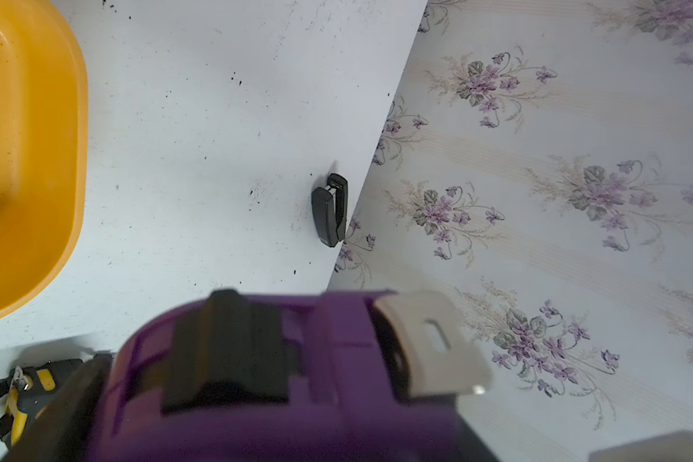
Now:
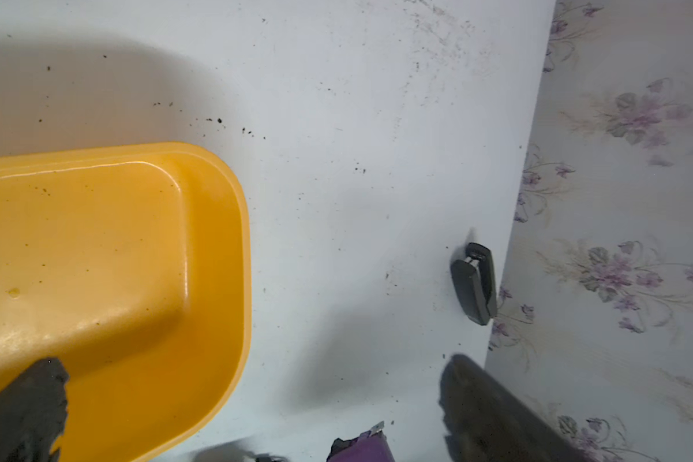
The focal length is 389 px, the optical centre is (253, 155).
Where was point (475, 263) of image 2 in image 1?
[333, 191]
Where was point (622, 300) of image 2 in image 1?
[440, 233]
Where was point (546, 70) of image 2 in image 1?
[422, 31]
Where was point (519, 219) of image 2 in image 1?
[377, 162]
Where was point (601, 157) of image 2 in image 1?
[448, 115]
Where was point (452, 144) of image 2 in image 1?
[329, 76]
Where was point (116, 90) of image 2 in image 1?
out of view
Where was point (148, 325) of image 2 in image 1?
out of view
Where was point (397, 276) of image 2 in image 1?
[261, 194]
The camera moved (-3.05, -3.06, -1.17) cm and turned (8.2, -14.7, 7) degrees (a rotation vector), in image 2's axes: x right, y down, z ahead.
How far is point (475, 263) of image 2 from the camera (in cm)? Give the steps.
Same point in image 1: (333, 191)
Lens distortion: small, but non-square pixels can throw off triangulation
Depth: about 49.4 cm
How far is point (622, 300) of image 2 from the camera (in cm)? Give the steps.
Same point in image 1: (440, 233)
Lens distortion: small, but non-square pixels can throw off triangulation
Depth: about 53.7 cm
